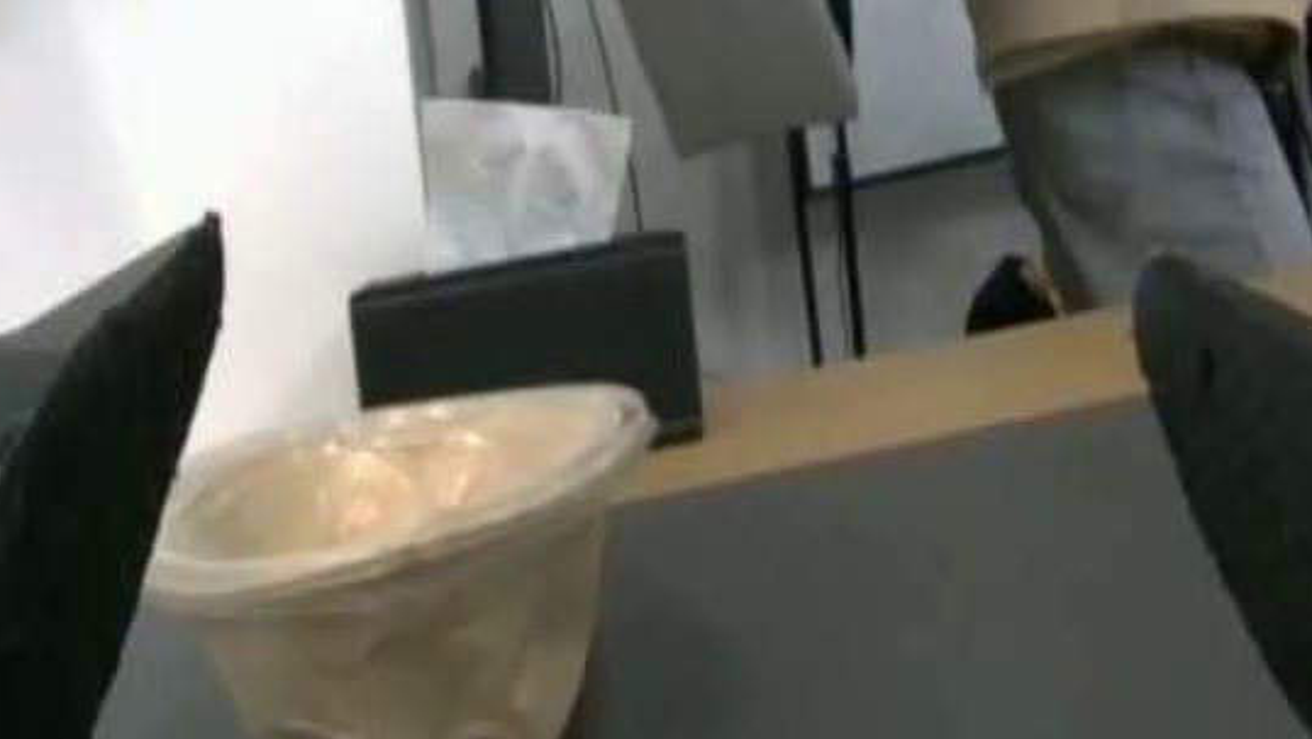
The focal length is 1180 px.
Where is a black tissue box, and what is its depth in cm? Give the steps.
Position in the image: (525, 323)
Edge pixels: (357, 369), (694, 333)
Apparent size = √((694 − 357)² + (369 − 333)²) = 339 px
True size ≈ 19.2 cm
Depth = focal length × true size / apparent size = 1180 × 19.2 / 339 = 66.8 cm
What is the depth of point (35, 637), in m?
0.09
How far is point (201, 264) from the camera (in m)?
0.12
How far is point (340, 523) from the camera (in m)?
0.40
